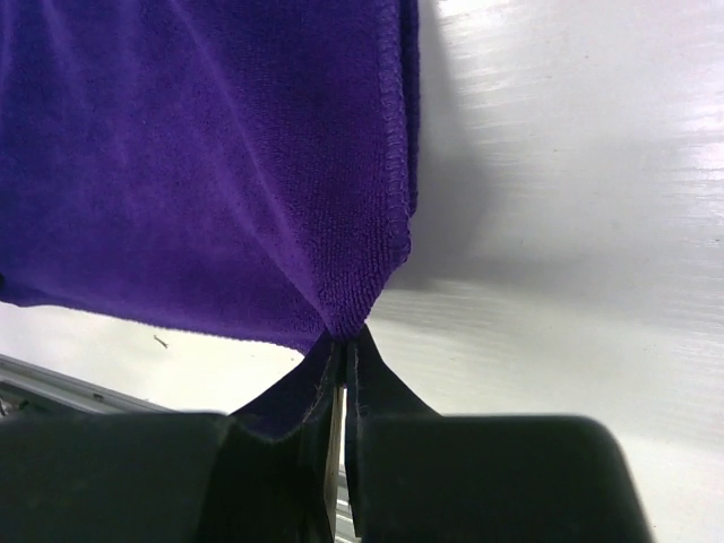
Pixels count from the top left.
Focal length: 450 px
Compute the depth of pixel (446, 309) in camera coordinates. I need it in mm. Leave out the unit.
168
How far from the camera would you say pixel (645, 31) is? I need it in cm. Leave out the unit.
10.1
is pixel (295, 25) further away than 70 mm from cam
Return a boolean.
True
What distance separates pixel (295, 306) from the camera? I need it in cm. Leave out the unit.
17.9
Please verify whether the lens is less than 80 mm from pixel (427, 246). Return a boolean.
False
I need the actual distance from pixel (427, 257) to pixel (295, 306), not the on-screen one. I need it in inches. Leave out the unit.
2.2
